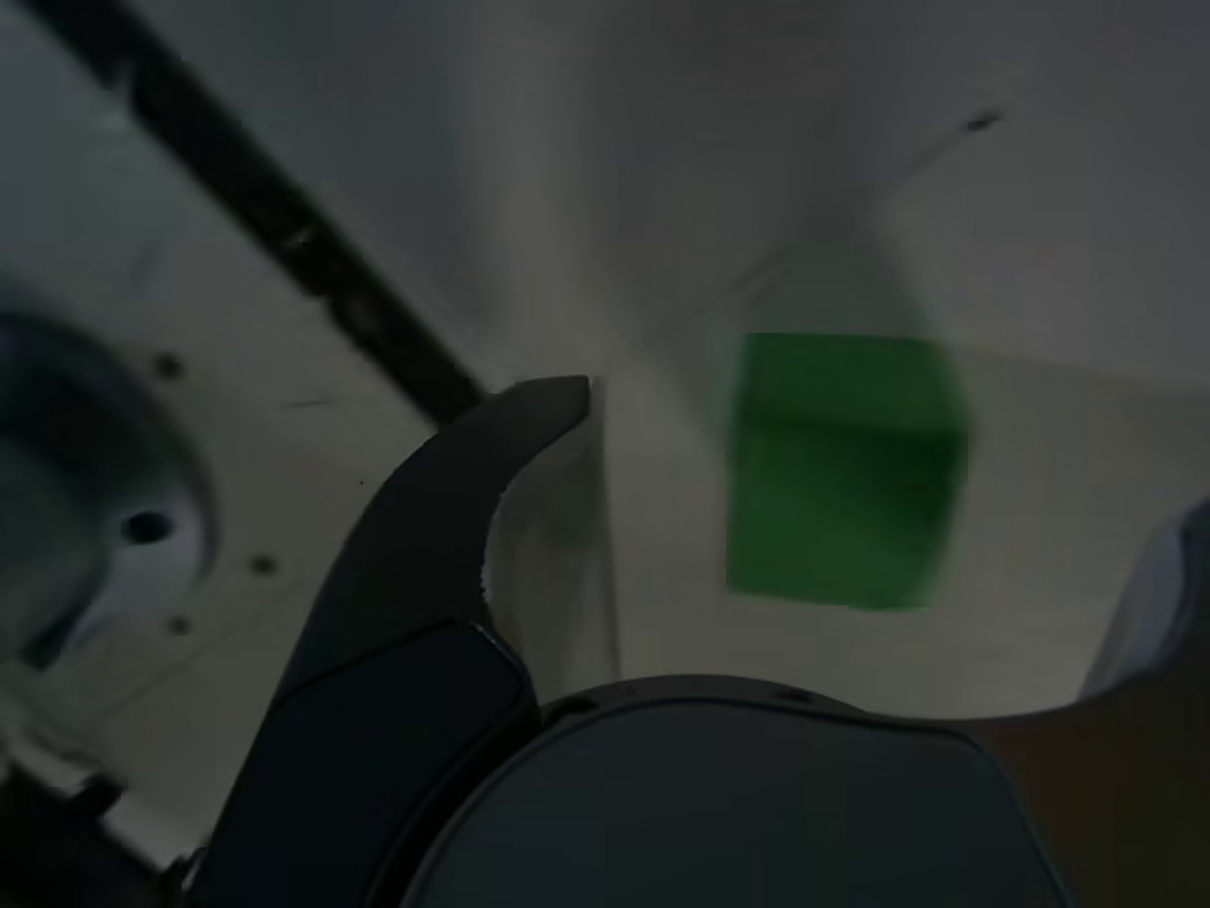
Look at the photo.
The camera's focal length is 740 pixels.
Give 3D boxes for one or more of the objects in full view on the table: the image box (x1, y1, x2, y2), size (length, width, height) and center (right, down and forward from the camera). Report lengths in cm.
1. green cube: [728, 335, 968, 609]; [4.1, 3.9, 4.0]; [4.7, 0.1, 15.0] cm

